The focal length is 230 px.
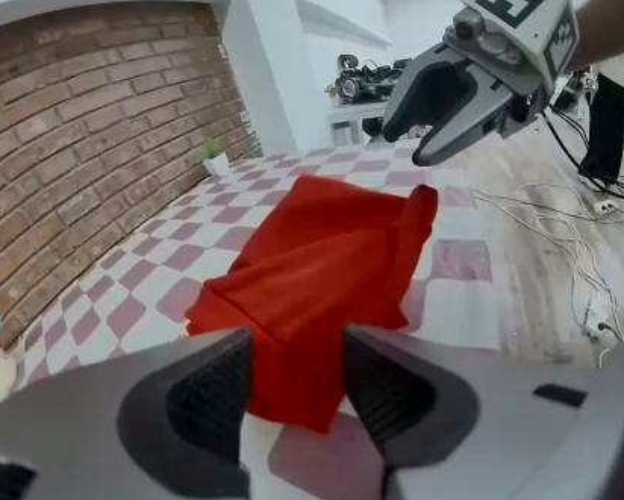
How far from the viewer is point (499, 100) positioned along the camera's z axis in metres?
0.128

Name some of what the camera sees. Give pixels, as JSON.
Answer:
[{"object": "brick wall", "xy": [43, 152]}]

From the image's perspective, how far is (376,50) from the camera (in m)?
3.183

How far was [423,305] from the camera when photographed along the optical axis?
0.216 m

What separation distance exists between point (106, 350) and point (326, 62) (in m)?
2.243

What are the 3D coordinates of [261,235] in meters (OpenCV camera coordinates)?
(-0.057, -0.016, 0.254)

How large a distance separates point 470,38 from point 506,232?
4.760ft

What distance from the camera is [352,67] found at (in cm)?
184.5

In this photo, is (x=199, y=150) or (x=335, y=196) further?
(x=199, y=150)

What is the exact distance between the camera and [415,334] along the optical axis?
0.197 m

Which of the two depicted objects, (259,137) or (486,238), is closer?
(486,238)

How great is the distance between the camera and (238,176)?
680mm

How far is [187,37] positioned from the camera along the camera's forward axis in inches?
22.20

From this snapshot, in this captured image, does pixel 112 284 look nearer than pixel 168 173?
Yes

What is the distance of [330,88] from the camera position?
1352mm

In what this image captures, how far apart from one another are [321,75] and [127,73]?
1.549m

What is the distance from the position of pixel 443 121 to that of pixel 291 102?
36.51 inches

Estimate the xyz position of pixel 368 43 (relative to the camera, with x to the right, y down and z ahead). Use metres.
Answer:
(0.977, -3.296, 2.775)
